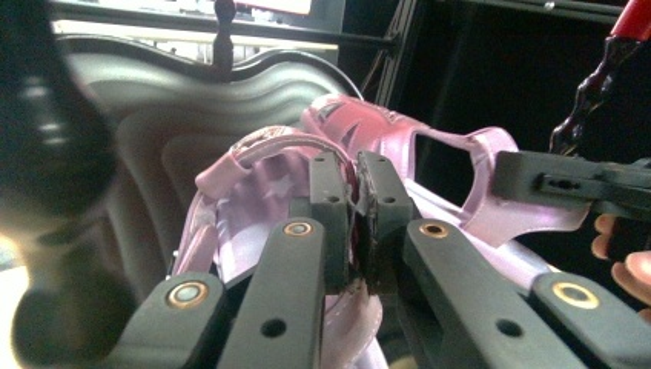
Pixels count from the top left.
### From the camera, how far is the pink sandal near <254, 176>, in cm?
The depth is 14.9 cm.

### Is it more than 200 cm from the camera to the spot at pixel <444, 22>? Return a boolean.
False

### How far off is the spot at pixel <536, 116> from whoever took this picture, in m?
Estimated at 1.112 m.

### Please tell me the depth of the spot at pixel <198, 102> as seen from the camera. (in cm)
Estimated at 24.5 cm.

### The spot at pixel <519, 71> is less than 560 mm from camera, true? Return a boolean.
False

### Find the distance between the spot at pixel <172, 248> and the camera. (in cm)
17.9 cm, roughly.

